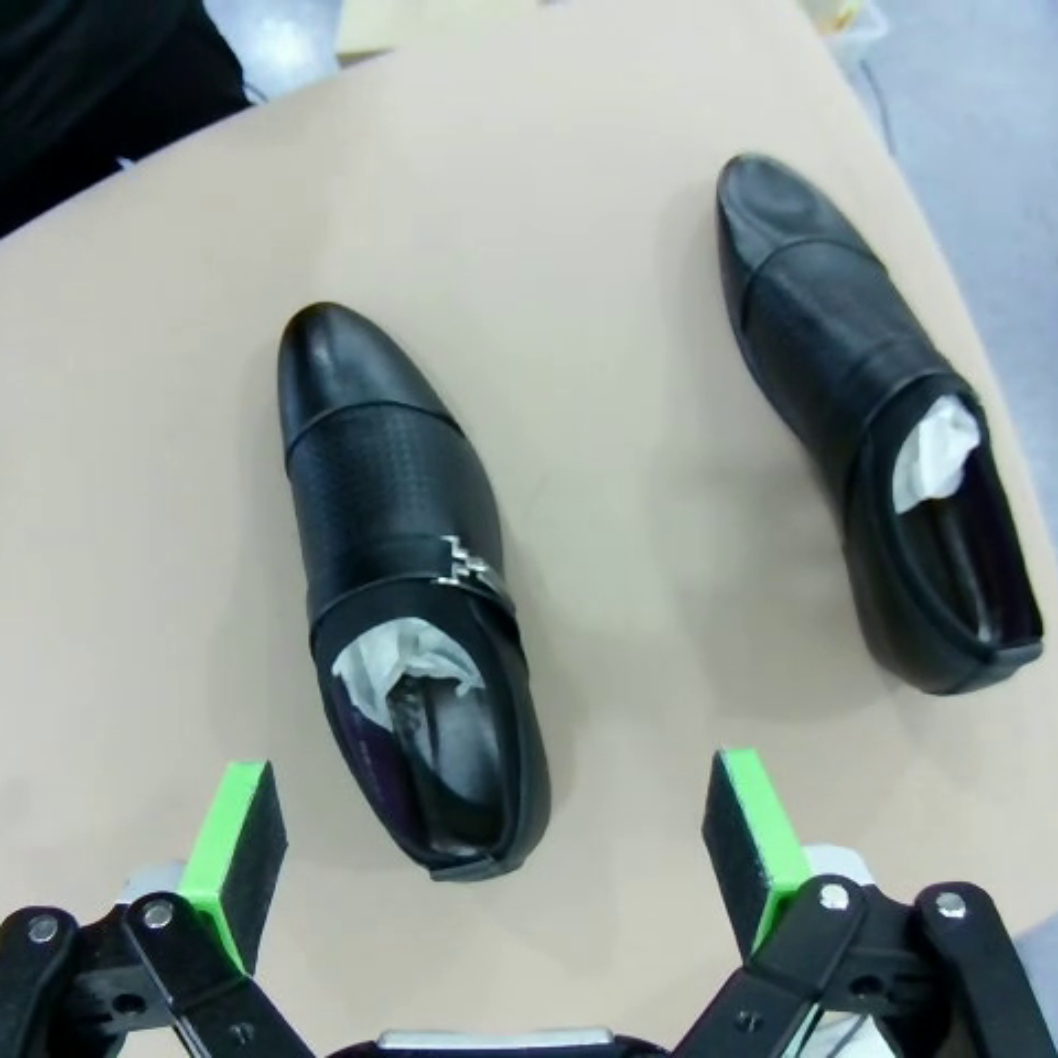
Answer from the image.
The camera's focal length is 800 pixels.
(1) Does the buckled shoe at column 404, row 596 surpass 4.3 centimeters in width? Return a boolean.
Solution: True
